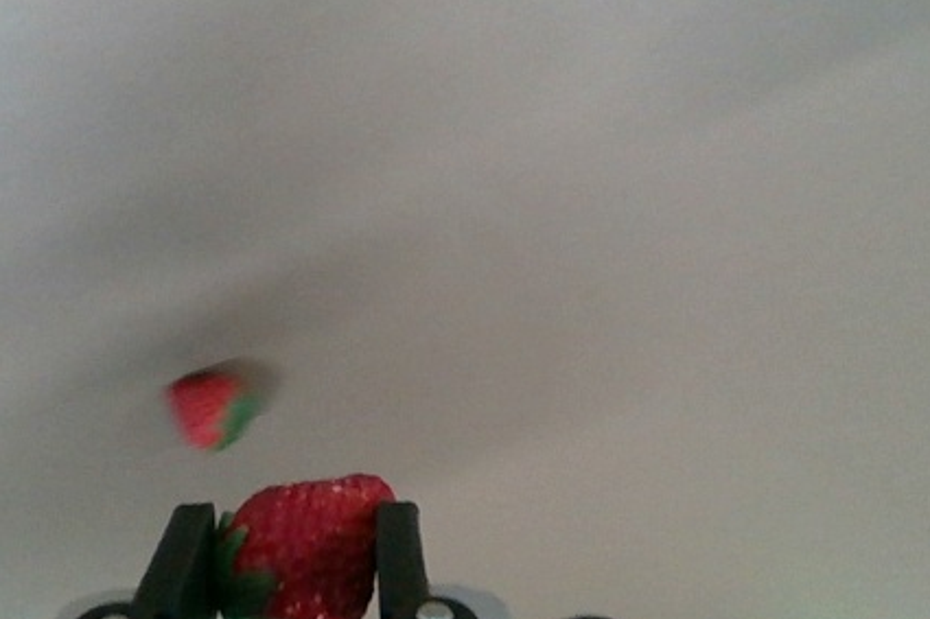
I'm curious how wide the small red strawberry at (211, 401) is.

3.2 cm

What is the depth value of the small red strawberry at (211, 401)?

Depth: 35.8 cm.

